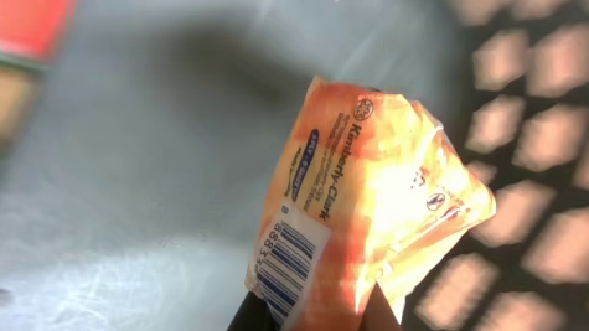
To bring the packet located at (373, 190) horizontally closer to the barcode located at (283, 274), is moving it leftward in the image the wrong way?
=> no
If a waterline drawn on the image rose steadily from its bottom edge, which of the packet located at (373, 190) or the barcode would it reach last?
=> the packet
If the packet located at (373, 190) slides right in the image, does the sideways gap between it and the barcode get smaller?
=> no
